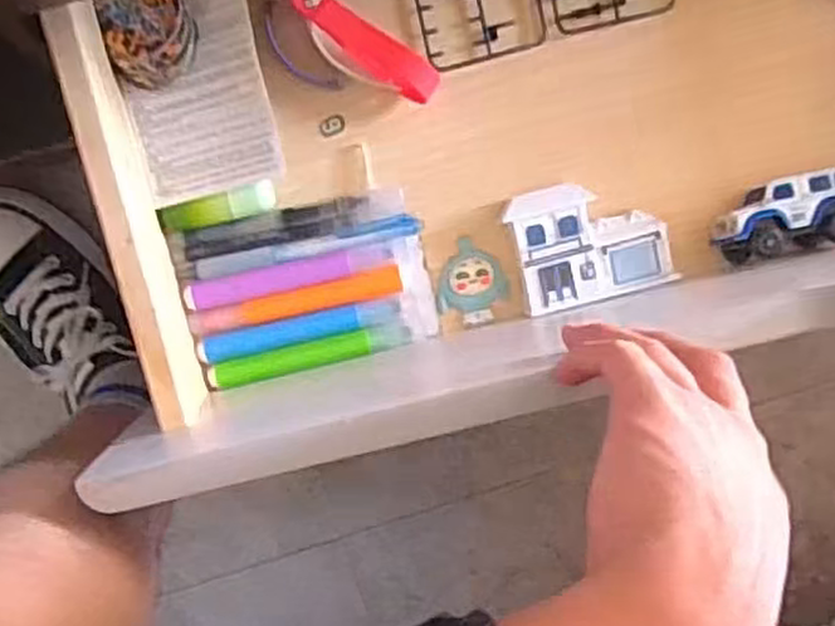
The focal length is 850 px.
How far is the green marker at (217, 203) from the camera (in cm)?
49.0
